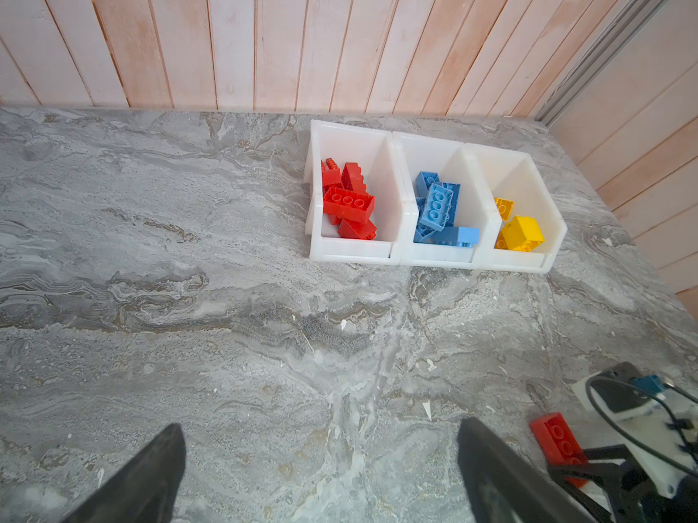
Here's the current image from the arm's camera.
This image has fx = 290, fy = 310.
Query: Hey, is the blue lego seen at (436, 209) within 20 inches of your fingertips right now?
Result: yes
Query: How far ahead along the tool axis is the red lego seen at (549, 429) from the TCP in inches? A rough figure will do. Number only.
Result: 6
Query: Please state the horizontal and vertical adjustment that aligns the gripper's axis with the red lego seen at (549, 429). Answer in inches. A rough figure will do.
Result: 10 to the right, 8 down
